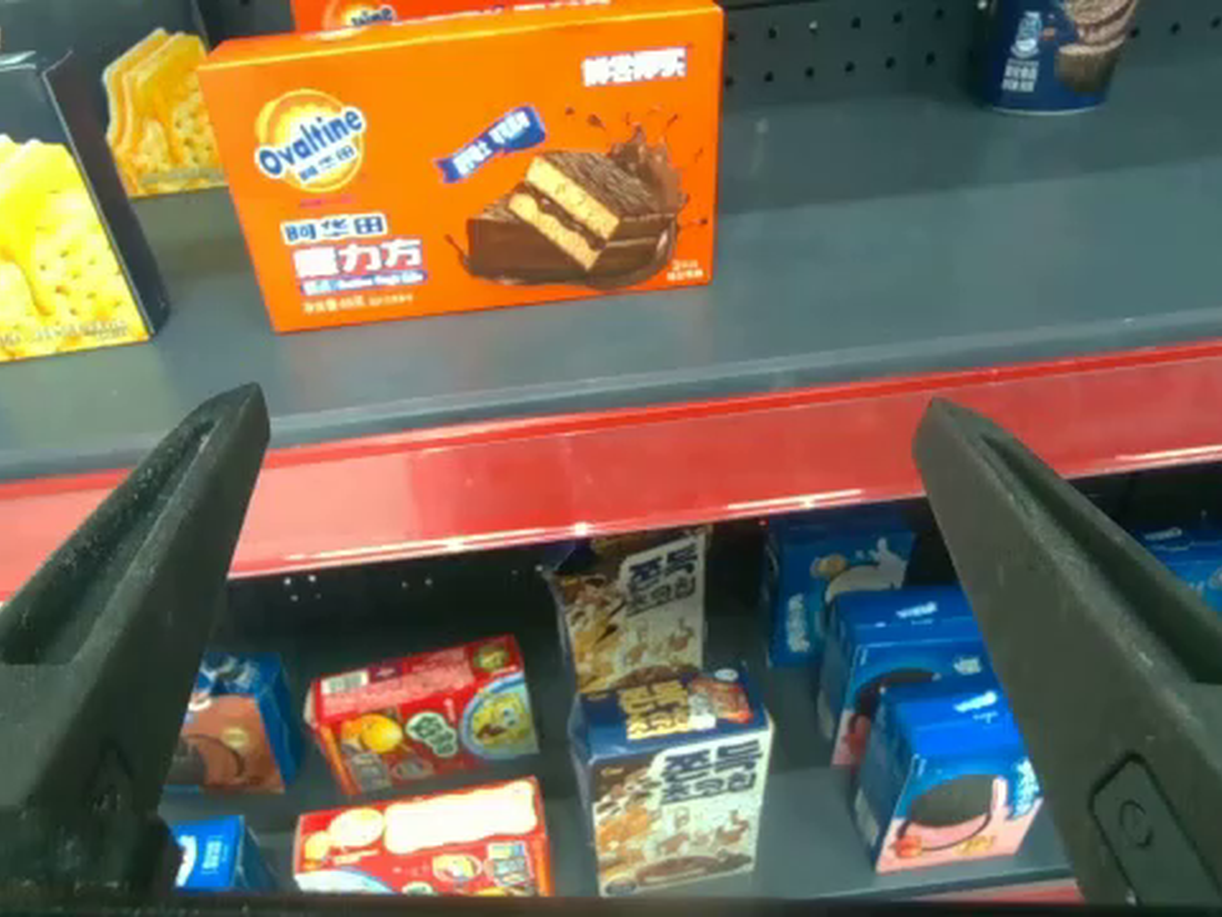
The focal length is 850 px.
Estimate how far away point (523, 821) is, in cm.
48.8
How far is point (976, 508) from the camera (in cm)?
10.6
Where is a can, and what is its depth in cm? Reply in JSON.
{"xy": [1052, 39], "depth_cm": 43.7}
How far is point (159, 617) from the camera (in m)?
0.091
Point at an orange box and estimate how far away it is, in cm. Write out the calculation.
Pixel: (469, 156)
Endpoints: (232, 188), (715, 134)
Span in the image = sqrt((715 - 232)^2 + (188 - 134)^2) = 486 px
True span ≈ 16.9 cm
Depth = focal length * true span / span in the image = 850 * 16.9 / 486 = 29.6 cm
